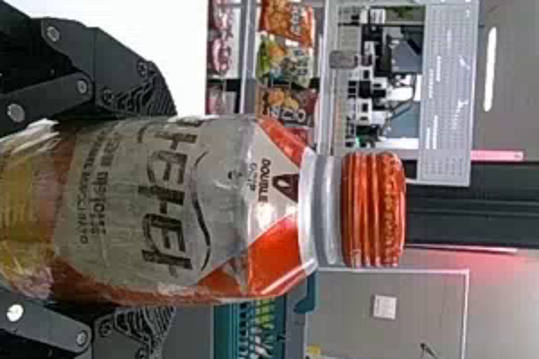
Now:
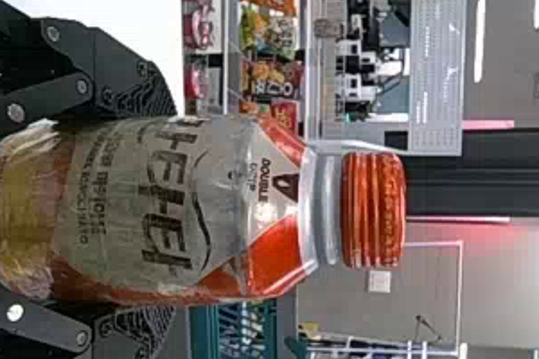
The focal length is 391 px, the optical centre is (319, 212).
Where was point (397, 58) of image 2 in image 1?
[409, 84]
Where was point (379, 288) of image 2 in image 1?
[384, 313]
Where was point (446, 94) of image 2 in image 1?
[456, 122]
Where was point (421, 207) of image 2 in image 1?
[428, 236]
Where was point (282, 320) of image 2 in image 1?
[291, 348]
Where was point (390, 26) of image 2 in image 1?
[403, 54]
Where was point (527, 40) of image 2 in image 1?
[537, 72]
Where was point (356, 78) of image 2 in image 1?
[367, 102]
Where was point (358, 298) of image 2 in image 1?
[362, 323]
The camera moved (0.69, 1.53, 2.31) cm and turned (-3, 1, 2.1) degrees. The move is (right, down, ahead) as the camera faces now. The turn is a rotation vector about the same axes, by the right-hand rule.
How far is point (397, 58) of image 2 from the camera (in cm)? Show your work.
Match in image 1: (409, 84)
Lens distortion: small
Corrected for the turn = (409, 84) rotated by (3, -1, -2.1) degrees = (398, 58)
Parallax in x = 398 - 397 = 1 px, too small to triangulate
Estimated depth ≈ 852.6 cm
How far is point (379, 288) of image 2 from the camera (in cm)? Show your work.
Match in image 1: (384, 313)
Lens distortion: small
Corrected for the turn = (384, 313) rotated by (3, -1, -2.1) degrees = (380, 289)
Parallax in x = 380 - 379 = 1 px, too small to triangulate
Estimated depth ≈ 226.6 cm
